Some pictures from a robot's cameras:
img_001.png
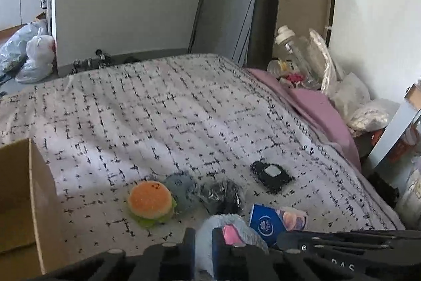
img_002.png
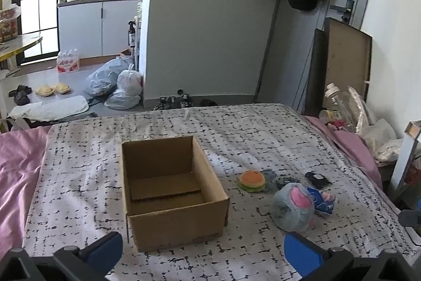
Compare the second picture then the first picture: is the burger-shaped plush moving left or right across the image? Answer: Left.
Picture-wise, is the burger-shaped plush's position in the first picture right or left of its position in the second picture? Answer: Left.
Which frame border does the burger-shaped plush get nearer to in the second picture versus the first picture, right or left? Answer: Right.
